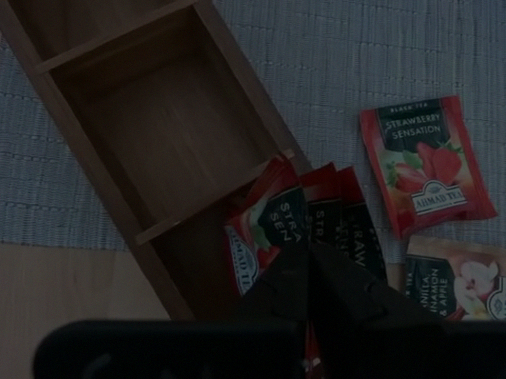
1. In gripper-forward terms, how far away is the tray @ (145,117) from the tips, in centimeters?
8.6 cm
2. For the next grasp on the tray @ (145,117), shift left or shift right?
left
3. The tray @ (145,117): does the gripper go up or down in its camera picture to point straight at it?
up
